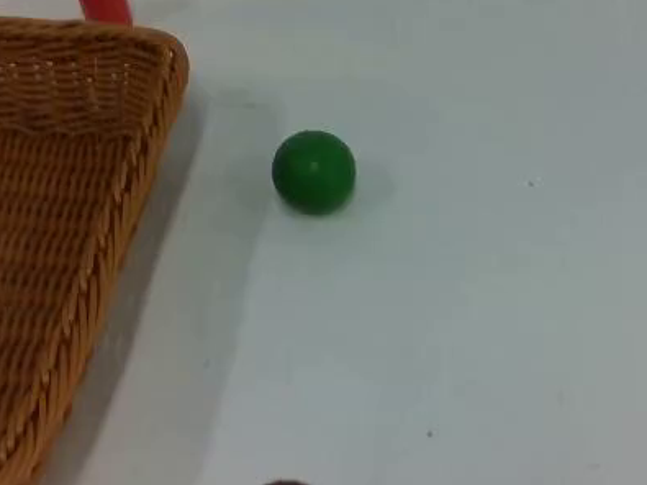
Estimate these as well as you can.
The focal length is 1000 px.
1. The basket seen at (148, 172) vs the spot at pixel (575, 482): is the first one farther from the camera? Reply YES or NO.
YES.
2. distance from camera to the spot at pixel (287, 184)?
19.8 in.
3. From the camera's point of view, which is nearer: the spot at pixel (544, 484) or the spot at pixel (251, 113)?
The spot at pixel (544, 484).
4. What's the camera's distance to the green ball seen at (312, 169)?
19.5 in.
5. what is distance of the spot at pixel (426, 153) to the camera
21.7 in.
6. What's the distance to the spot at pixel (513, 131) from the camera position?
22.0 in.
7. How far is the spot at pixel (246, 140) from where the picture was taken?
22.4 in.
